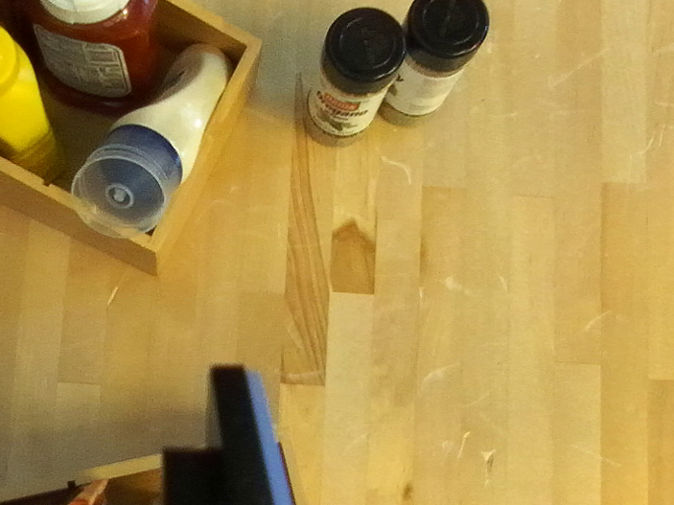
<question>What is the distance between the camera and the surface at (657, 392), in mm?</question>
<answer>About 670 millimeters.</answer>
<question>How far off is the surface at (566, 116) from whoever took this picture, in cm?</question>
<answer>Somewhere near 70.6 centimeters.</answer>
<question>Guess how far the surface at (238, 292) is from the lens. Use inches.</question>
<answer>The depth is 25.4 inches.</answer>
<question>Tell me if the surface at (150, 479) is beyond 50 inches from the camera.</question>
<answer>no</answer>
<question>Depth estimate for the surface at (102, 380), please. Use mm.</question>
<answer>Somewhere near 619 millimeters.</answer>
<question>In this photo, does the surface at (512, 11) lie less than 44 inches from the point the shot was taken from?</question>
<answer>yes</answer>
